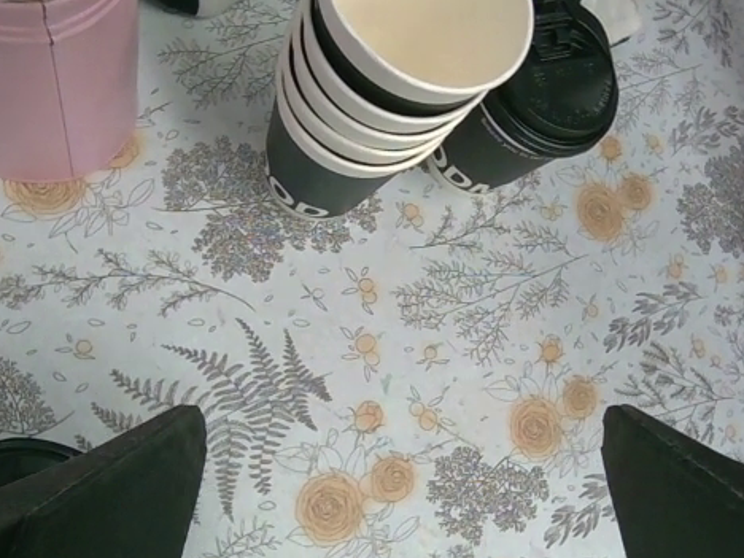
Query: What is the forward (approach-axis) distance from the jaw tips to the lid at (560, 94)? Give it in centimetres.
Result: 24.6cm
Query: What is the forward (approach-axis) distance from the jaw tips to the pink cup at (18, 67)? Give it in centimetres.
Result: 16.0cm
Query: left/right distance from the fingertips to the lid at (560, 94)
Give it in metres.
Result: 0.078m to the right
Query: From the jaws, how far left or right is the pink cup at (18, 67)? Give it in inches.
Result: 5.9in to the left
